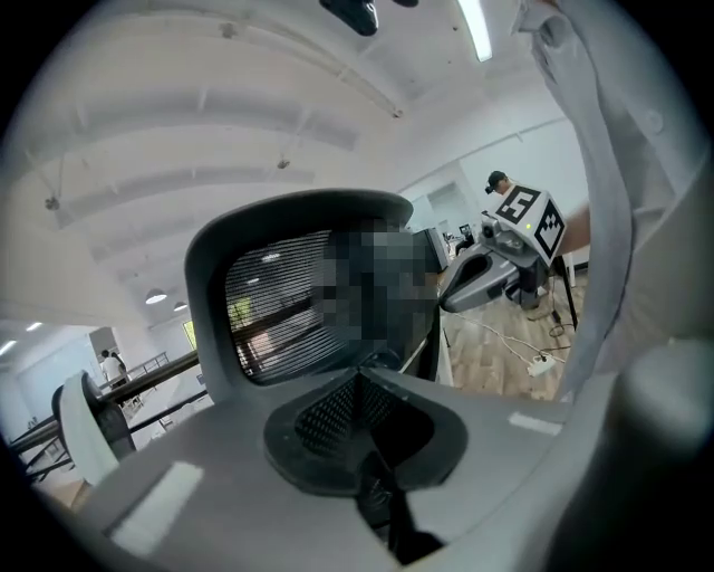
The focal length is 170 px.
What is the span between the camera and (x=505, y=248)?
7.61 inches

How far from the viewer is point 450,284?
216 mm

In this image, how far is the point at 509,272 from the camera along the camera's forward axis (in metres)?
0.180

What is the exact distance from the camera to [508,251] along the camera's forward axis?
191mm

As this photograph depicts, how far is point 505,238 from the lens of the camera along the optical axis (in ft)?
0.634

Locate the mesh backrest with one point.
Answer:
(279, 313)

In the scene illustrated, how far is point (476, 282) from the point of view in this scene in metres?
0.197

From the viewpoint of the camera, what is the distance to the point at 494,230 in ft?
0.653

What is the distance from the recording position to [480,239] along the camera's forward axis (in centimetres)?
22.6
